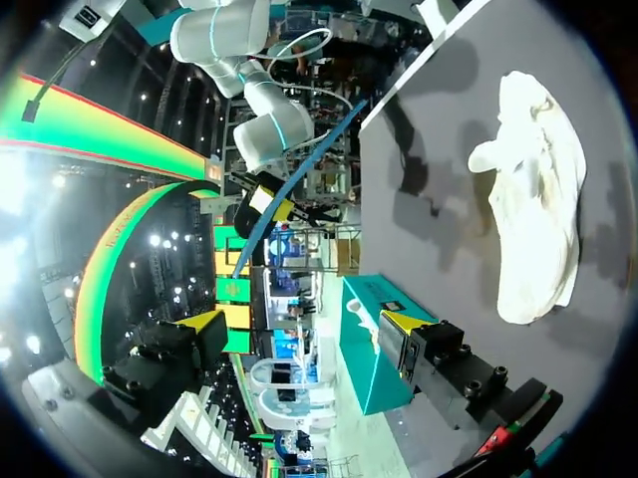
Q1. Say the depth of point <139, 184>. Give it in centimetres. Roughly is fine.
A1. 367 cm, roughly.

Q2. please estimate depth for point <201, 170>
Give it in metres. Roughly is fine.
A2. Somewhere near 4.99 m.

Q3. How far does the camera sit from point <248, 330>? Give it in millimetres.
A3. Roughly 6270 mm.

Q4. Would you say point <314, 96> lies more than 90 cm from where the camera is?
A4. Yep

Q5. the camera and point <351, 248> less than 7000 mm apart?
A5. Yep

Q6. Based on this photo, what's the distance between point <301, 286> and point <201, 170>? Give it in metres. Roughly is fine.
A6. Just about 4.48 m.

